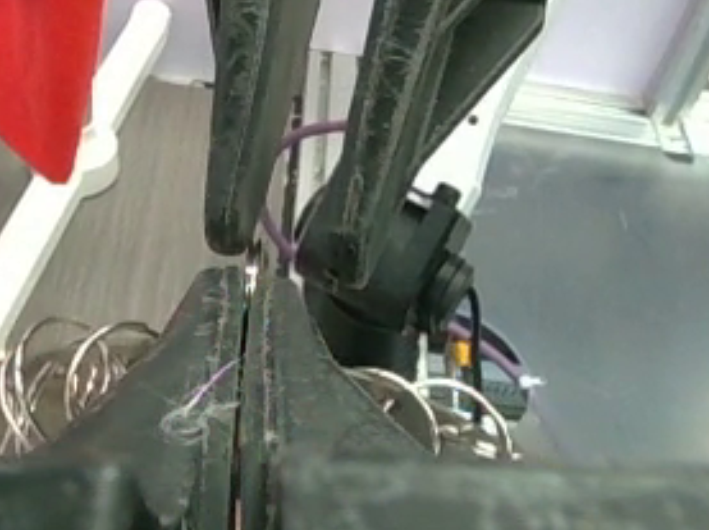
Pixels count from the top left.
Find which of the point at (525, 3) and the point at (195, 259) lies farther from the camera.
The point at (195, 259).
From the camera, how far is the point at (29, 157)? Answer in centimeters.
50.3 centimetres.
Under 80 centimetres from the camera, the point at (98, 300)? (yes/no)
Yes.
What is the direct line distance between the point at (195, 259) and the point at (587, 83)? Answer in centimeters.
37.7 centimetres.
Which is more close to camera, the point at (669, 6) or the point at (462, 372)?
The point at (462, 372).
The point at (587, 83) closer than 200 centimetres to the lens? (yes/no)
Yes.
